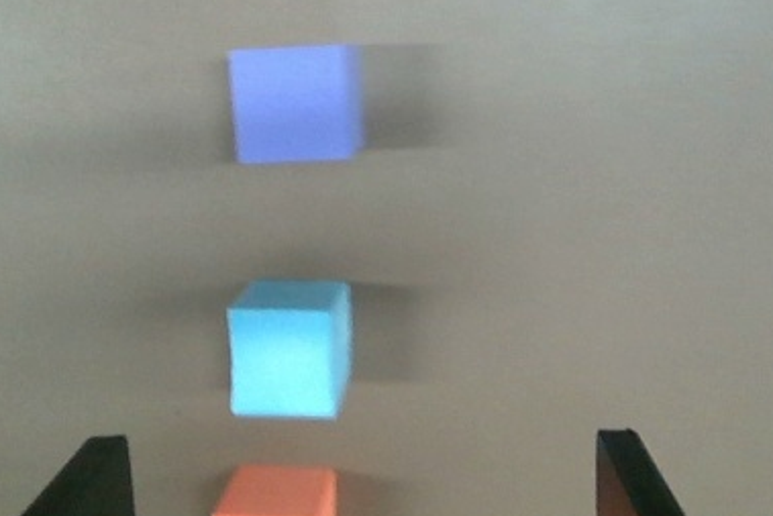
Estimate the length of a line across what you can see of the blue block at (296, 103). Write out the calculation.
Physical size ≈ 5.8 cm
Opposite edges: (294, 48), (299, 160)
Size in pixels = sqrt((299 - 294)^2 + (160 - 48)^2) = 112 px
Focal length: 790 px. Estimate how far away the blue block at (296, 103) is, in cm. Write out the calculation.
Depth = focal length * physical size / size in pixels = 790 * 5.8 / 112 = 40.9 cm
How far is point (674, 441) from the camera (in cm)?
48.7
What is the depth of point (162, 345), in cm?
49.9
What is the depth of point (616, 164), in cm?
46.3
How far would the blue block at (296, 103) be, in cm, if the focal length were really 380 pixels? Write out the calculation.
Depth = focal length * physical size / size in pixels = 380 * 5.8 / 112 = 19.7 cm
